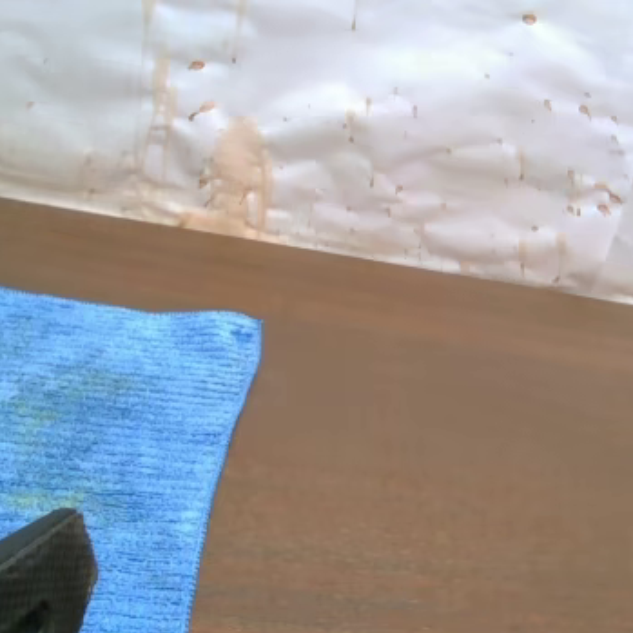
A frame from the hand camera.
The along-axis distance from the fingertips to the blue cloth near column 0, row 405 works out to 7.9 inches.
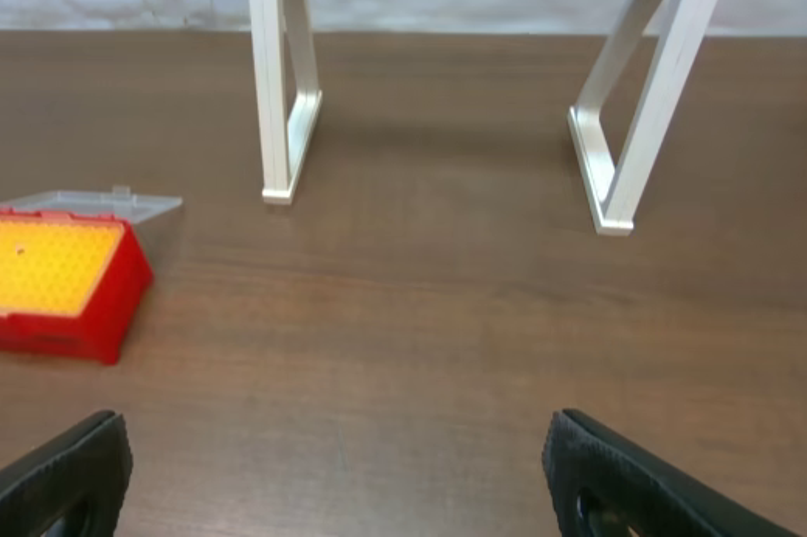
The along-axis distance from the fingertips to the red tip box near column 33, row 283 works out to 8.2 inches.
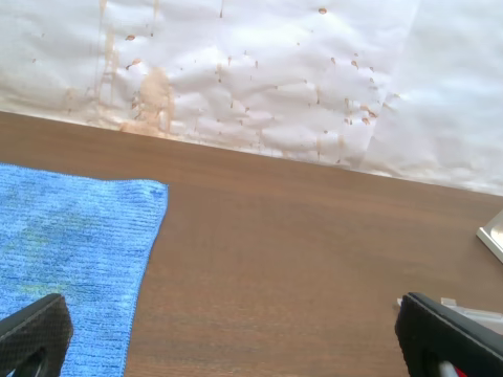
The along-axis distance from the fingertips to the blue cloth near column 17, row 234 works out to 7.9 inches.
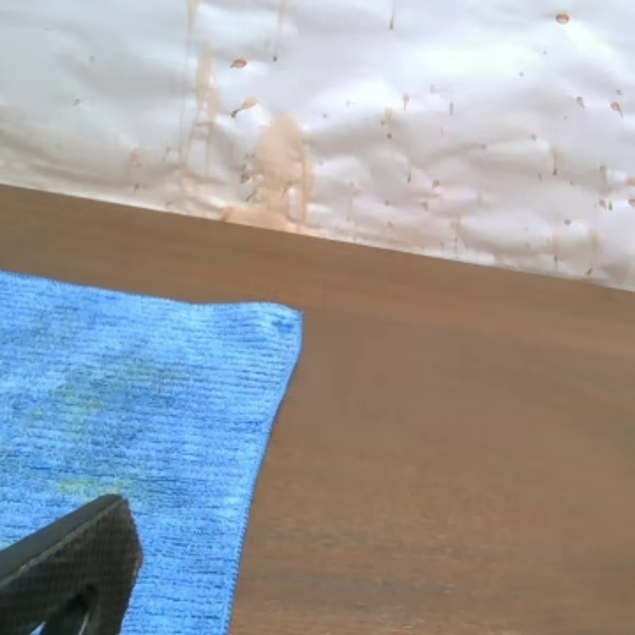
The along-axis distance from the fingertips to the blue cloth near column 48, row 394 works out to 7.9 inches.
